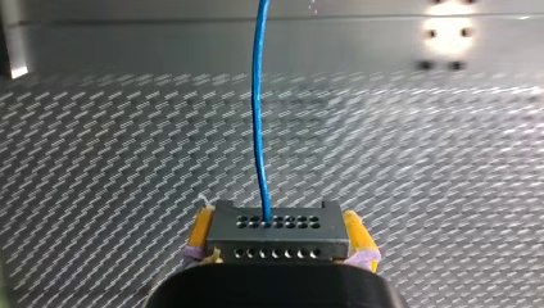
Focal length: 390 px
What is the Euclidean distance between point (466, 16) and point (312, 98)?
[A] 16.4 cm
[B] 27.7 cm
A
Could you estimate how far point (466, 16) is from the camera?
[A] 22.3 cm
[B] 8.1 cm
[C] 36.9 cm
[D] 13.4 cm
C
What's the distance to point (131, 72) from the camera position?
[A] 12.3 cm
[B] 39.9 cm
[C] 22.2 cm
B
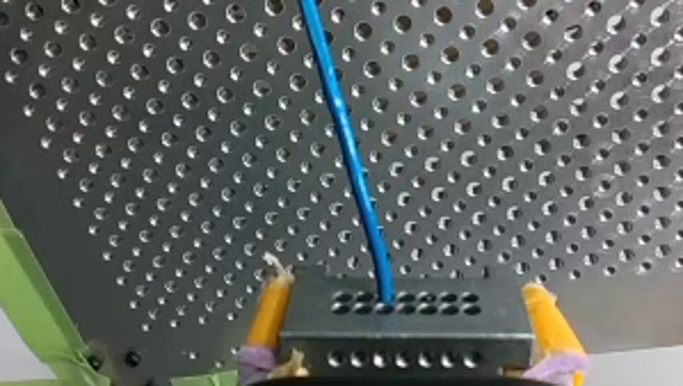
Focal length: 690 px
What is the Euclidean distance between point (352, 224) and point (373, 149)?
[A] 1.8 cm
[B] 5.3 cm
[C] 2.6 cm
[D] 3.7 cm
B
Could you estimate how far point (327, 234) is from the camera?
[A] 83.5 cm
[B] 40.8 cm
B
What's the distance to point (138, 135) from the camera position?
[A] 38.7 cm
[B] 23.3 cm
A
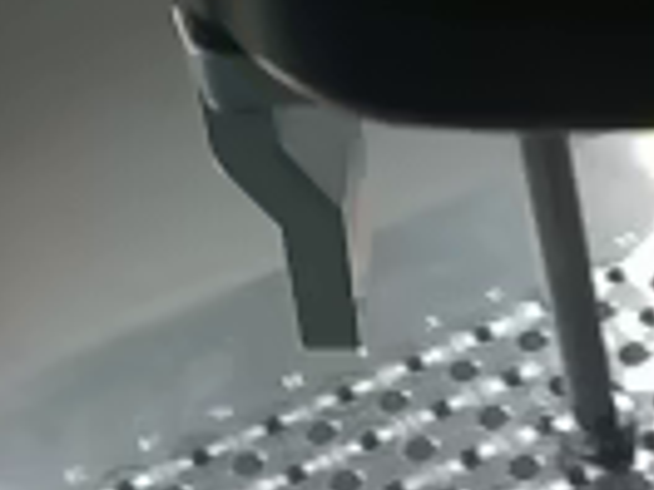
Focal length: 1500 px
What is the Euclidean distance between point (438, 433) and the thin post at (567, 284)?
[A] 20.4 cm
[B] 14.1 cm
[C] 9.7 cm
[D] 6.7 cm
D
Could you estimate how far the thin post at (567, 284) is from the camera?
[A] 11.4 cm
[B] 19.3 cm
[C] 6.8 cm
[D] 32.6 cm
D
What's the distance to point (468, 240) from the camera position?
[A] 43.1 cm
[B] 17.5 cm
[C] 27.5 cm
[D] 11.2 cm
A
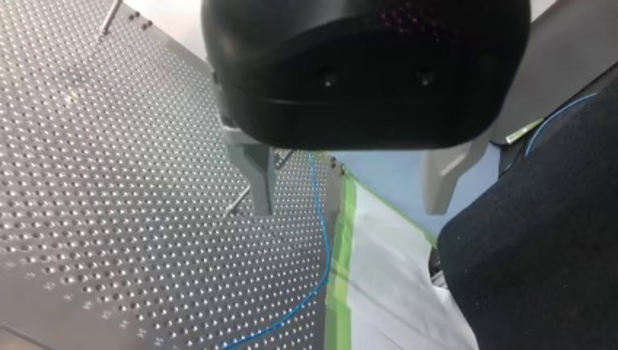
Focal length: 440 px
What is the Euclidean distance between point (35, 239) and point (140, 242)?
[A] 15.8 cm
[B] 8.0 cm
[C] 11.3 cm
C
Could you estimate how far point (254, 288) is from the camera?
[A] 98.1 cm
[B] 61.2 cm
B
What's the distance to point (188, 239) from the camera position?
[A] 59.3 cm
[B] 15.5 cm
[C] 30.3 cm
A
